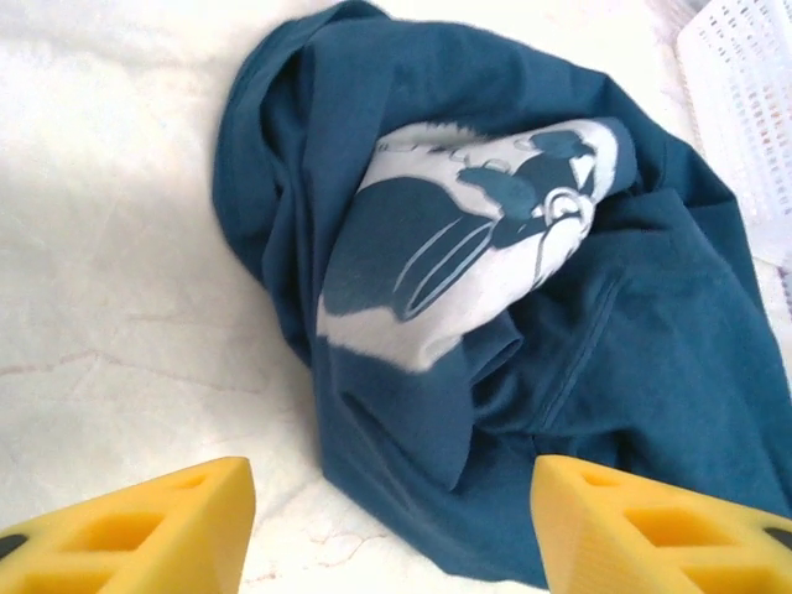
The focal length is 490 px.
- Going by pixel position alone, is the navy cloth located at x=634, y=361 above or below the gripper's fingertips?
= above
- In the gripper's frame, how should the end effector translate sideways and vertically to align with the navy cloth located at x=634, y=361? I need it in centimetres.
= right by 9.2 and down by 2.9
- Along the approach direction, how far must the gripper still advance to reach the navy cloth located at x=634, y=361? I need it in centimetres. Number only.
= 8.5
